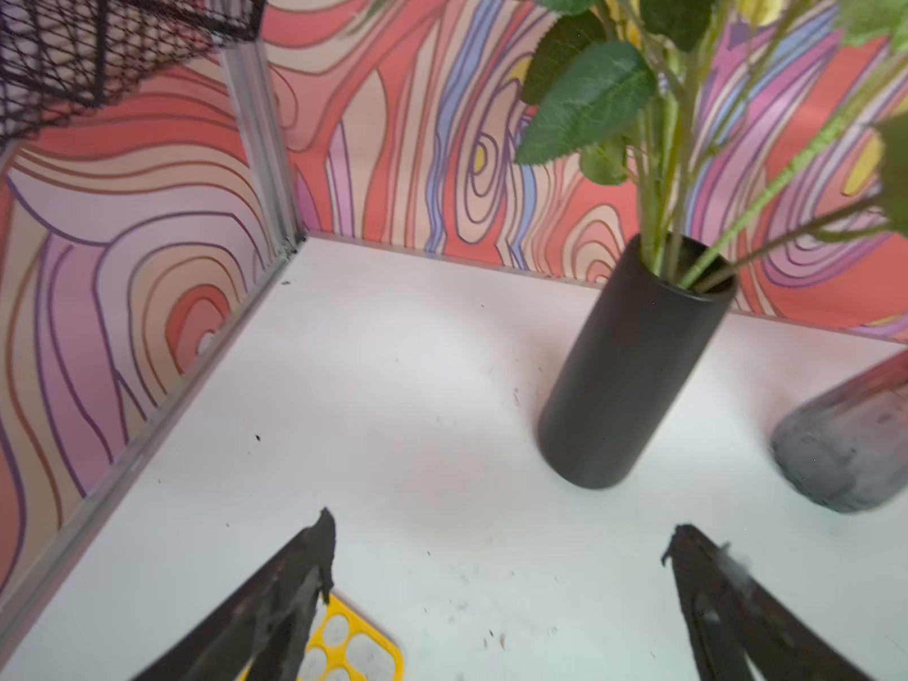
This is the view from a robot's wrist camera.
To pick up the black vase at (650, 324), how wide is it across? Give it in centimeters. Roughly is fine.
~8 cm
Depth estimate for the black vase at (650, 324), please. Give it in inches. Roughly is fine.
~9 in
